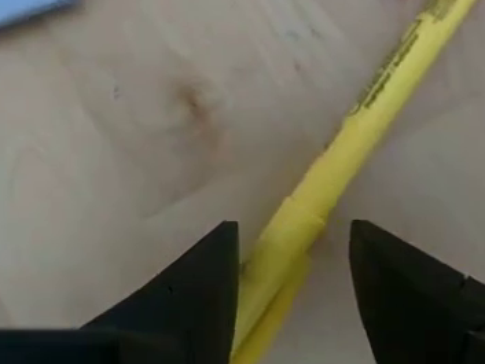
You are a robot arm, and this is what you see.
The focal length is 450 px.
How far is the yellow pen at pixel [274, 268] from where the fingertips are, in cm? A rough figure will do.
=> 1 cm
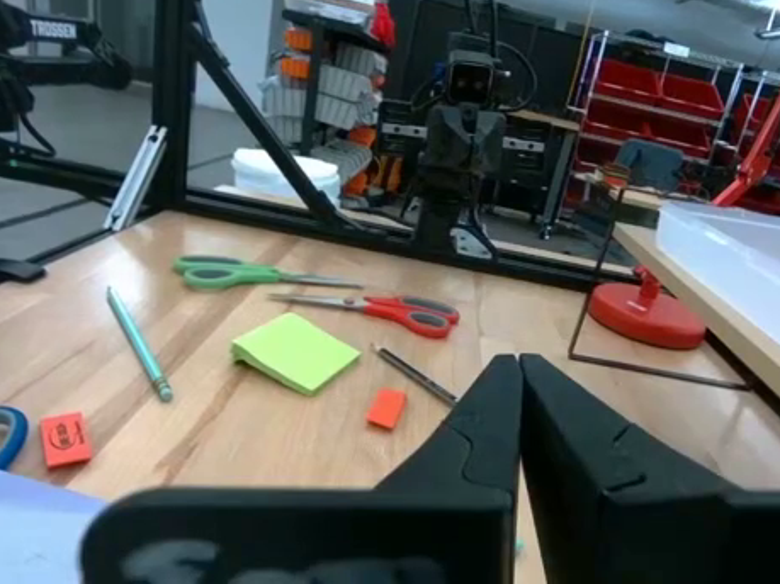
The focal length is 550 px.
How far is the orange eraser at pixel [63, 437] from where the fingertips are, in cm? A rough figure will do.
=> 32 cm
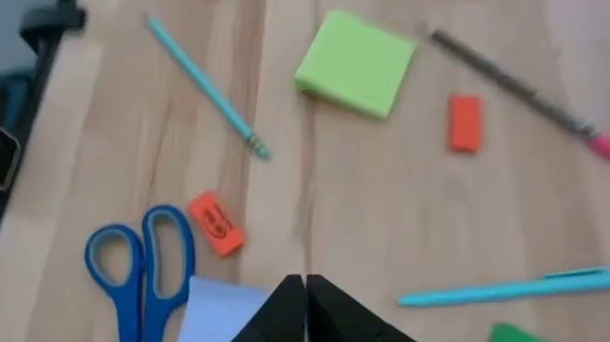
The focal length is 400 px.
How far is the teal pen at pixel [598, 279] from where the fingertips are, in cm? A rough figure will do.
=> 24 cm
